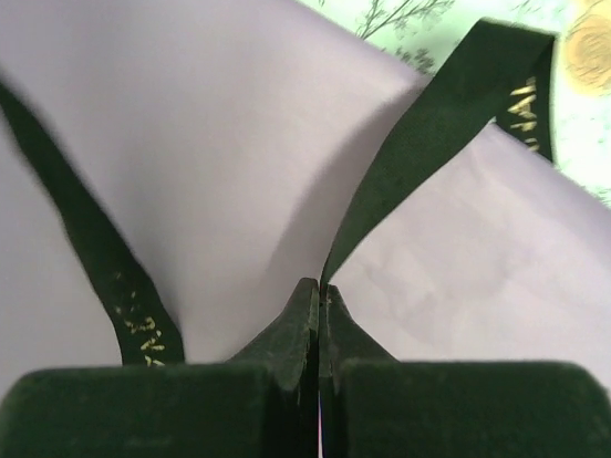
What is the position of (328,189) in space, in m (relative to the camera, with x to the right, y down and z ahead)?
(0.009, -0.015, 0.167)

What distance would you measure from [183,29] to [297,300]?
0.127 m

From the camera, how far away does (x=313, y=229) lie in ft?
0.558

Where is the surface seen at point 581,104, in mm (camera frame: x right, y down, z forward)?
(118, -53, 181)

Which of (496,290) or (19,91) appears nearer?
(496,290)

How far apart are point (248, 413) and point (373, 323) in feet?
0.435

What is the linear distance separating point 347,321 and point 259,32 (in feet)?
0.404

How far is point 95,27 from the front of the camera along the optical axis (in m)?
0.183

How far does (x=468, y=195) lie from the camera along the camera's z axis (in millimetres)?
154

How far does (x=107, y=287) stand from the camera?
184mm

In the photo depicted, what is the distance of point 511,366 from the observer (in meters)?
0.033

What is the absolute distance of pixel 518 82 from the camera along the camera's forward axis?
178mm

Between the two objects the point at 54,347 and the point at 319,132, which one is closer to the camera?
the point at 319,132

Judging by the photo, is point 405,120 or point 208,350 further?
point 208,350

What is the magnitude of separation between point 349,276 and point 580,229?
0.085 metres

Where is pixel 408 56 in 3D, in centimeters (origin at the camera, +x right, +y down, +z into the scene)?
(4.4, -7.2, 18.2)

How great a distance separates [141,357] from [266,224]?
0.078 meters

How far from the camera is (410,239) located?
6.26 inches

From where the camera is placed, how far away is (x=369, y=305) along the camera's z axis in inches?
6.36

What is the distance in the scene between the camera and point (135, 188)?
18.6 centimetres

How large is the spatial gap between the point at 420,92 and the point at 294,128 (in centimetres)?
4.8
